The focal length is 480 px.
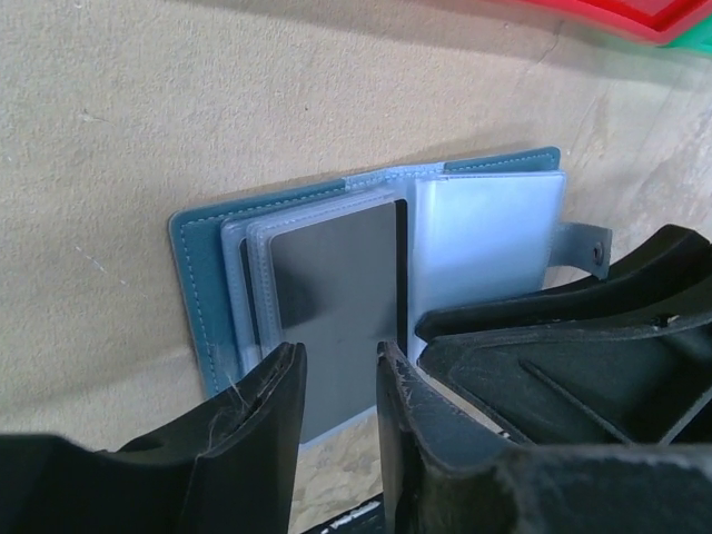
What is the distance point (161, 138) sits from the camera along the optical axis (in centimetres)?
12.8

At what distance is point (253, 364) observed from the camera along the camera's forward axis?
0.521 feet

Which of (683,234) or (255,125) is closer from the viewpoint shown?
(255,125)

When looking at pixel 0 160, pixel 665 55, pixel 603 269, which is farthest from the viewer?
pixel 665 55

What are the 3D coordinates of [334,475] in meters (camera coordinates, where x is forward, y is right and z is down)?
(0.221, -0.010, 0.097)

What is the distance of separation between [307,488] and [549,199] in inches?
6.42

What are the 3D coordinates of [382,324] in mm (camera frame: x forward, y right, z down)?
(184, 10, 22)

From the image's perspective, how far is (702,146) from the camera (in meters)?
0.330

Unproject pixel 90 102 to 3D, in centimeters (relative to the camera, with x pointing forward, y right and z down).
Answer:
(11.6, -6.4, -4.0)

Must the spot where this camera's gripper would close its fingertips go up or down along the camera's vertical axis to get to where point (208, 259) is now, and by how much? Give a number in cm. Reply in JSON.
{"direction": "up", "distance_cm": 2.9}

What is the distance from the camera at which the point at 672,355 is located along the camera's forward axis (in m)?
0.156

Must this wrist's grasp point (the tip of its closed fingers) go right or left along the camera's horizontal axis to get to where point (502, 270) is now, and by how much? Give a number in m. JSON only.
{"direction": "right", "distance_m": 0.067}

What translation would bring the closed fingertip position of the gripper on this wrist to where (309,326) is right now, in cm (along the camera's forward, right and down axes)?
(1.7, -1.1, -0.6)

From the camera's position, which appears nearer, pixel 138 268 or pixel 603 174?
pixel 138 268

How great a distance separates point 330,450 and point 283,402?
124 mm

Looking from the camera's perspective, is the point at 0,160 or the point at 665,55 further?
the point at 665,55

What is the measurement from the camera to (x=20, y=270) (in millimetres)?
120

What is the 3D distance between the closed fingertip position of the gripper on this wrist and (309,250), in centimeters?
3.3

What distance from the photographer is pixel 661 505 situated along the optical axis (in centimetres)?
2.9

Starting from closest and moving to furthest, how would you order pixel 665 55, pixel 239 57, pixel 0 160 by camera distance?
1. pixel 0 160
2. pixel 239 57
3. pixel 665 55

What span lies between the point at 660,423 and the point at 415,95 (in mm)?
139

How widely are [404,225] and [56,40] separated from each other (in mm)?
113

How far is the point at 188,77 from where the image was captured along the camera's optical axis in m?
0.126

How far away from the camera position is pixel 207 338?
15.2 cm

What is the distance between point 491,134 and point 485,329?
8.2 cm

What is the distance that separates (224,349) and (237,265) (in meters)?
0.031

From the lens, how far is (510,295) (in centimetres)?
20.8
